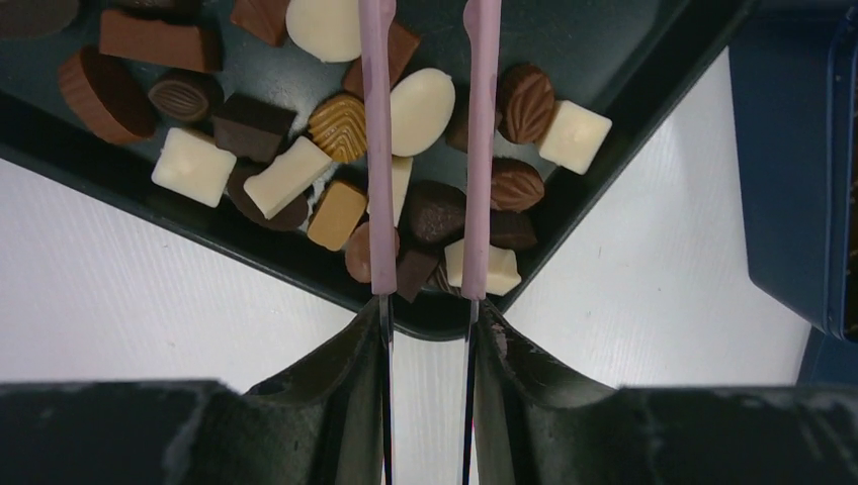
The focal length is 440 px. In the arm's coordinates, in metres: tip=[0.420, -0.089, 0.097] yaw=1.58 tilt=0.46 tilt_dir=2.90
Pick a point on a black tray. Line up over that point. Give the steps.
Black tray: at (623, 53)
Where the gripper would land: (414, 225)
Offset right in the picture ≈ 0.100 m
Offset up in the picture ≈ 0.075 m
Picture right, in the arm's axes = (cos(yaw), sin(yaw)) = (cos(1.58), sin(1.58)) = (-0.009, 1.000)
Picture up, in the arm's axes = (-sin(yaw), cos(yaw)) = (-1.000, -0.009)
Move = offset right · picture right + offset up · picture up = 0.100 · (-0.009, 1.000) + 0.075 · (-1.000, -0.009) = (-0.076, 0.099) m
Target = tip + move = (0.420, -0.089) + (-0.076, 0.099) = (0.344, 0.010) m
Length of the move = √((-0.076)² + 0.099²) = 0.125 m
Lined up before the move (within 0.02 m)? 0.125 ≥ 0.02, so no
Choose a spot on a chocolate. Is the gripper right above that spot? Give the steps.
Chocolate: at (99, 88)
Where the gripper would land: (414, 225)
Offset right in the picture ≈ -0.117 m
Offset up in the picture ≈ 0.064 m
Picture right, in the arm's axes = (cos(yaw), sin(yaw)) = (cos(1.58), sin(1.58)) = (-0.009, 1.000)
Picture up, in the arm's axes = (-sin(yaw), cos(yaw)) = (-1.000, -0.009)
Move = offset right · picture right + offset up · picture up = -0.117 · (-0.009, 1.000) + 0.064 · (-1.000, -0.009) = (-0.063, -0.118) m
Target = tip + move = (0.420, -0.089) + (-0.063, -0.118) = (0.357, -0.207) m
Length of the move = √((-0.063)² + (-0.118)²) = 0.134 m
Lined up (within 0.02 m)? 0.134 ≥ 0.02, so no
